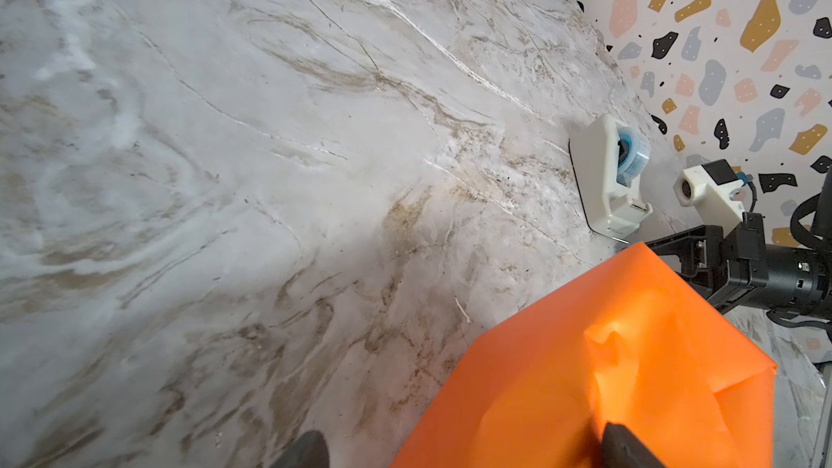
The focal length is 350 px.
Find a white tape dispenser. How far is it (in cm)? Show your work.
Pixel: (610, 179)
Edges: (608, 114), (613, 239)
Size in pixels = sqrt((613 - 608)**2 + (239 - 114)**2) = 125 px
Actual size ~ 12.1 cm
Distance = focal length * actual size / size in pixels = 350 * 12.1 / 125 = 33.9 cm
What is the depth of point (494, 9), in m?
0.447
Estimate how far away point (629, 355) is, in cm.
11.2
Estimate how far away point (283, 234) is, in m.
0.202
